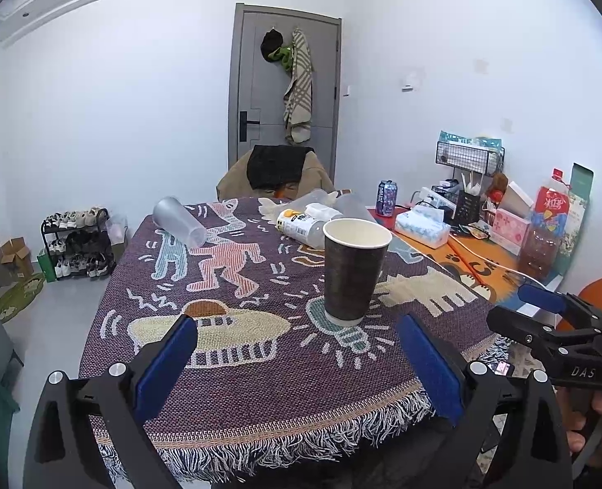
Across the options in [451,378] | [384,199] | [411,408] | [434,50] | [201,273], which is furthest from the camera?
[434,50]

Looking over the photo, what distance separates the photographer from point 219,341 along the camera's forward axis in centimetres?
30.6

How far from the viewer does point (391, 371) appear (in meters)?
0.28

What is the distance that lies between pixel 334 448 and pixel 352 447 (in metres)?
0.02

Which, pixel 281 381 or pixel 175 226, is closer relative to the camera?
pixel 281 381

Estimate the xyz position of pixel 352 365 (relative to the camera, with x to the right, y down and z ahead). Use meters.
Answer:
(0.065, 0.150, 0.288)

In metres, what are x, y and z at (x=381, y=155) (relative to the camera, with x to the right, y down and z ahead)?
(0.530, -0.582, 1.538)

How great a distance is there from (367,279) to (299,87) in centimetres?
179.8

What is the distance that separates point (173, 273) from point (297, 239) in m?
0.28

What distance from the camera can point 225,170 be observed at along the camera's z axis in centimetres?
186.5

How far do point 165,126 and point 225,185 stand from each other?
0.88m

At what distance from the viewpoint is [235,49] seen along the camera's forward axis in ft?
4.76

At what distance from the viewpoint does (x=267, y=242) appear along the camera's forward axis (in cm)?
59.2

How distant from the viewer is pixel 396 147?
1401mm

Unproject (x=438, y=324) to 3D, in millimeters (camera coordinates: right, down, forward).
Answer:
(219, 126, 349)

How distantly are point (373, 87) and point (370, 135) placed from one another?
353mm

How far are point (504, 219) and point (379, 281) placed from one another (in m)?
0.57

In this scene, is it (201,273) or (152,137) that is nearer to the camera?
(201,273)

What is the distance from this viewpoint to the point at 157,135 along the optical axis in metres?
1.55

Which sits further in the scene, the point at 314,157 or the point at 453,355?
the point at 314,157

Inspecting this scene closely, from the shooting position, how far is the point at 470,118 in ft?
2.80

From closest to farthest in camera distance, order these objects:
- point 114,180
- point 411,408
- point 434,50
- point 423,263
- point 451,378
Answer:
point 451,378
point 411,408
point 423,263
point 434,50
point 114,180

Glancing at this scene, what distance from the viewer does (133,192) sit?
1.65 metres
